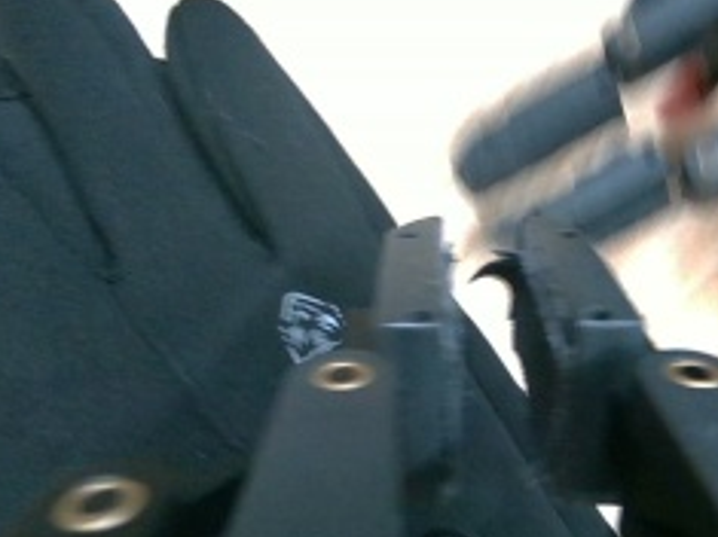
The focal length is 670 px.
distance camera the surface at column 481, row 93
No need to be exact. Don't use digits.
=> two hundred one millimetres
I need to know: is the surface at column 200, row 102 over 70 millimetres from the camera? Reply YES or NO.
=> YES
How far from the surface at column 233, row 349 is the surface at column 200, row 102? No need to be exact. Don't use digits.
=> sixty-five millimetres
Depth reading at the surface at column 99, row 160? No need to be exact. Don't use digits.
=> one hundred forty-nine millimetres
